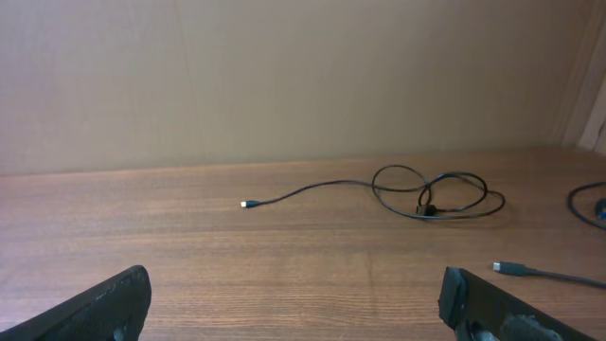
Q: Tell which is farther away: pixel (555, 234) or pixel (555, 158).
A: pixel (555, 158)
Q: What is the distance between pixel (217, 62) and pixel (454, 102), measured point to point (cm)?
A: 45.2
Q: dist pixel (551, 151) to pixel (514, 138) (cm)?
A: 6.7
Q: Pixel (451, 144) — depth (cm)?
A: 61.6
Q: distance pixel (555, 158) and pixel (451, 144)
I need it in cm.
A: 17.7
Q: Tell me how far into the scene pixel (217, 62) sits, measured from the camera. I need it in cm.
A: 56.2
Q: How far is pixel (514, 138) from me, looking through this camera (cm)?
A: 60.7
